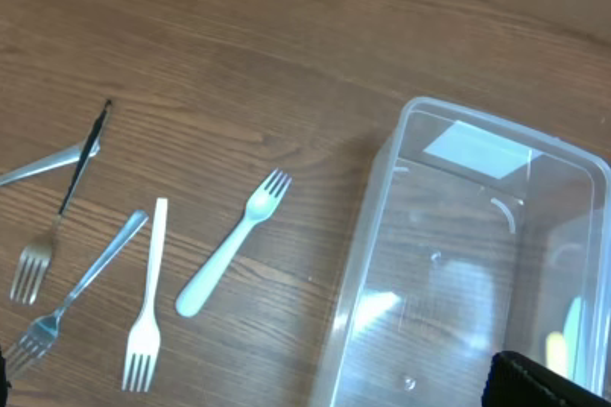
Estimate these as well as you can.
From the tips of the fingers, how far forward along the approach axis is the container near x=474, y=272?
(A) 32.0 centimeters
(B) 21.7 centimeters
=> A
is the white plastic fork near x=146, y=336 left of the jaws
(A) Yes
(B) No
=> A
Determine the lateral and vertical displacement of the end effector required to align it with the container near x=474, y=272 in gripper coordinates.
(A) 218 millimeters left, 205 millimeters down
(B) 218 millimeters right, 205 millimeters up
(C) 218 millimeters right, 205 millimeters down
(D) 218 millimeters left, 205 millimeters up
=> C
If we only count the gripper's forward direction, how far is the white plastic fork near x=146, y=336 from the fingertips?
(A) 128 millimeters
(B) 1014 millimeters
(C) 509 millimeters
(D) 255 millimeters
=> D
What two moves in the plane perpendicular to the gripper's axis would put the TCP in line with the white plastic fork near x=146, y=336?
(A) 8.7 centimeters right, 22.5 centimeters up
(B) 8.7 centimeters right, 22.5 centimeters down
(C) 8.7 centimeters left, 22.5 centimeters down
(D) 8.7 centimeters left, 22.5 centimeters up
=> C
